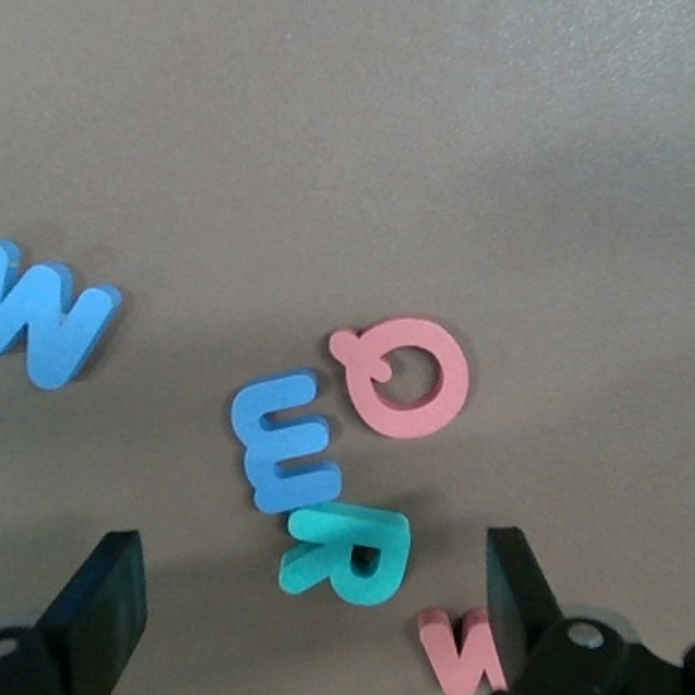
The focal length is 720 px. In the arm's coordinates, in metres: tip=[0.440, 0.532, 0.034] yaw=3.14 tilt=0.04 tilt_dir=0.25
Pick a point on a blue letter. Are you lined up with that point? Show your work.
Blue letter: at (8, 305)
Where the gripper would land: (326, 493)
Gap right in the picture ~ -0.082 m
Gap up in the picture ~ 0.054 m
Picture right, in the arm's axes = (cos(yaw), sin(yaw)) = (cos(3.14), sin(3.14)) = (-1.000, 0.002)
Picture up, in the arm's axes = (-sin(yaw), cos(yaw)) = (-0.002, -1.000)
Move = gap right * picture right + gap up * picture up = -0.082 * (-1.000, 0.002) + 0.054 * (-0.002, -1.000) = (0.082, -0.054) m
Goal = tip + move = (0.440, 0.532) + (0.082, -0.054) = (0.522, 0.478) m
Distance to move = sqrt(0.082**2 + (-0.054)**2) = 0.098 m
Lined up (within 0.02 m)? 0.098 >= 0.02, so no
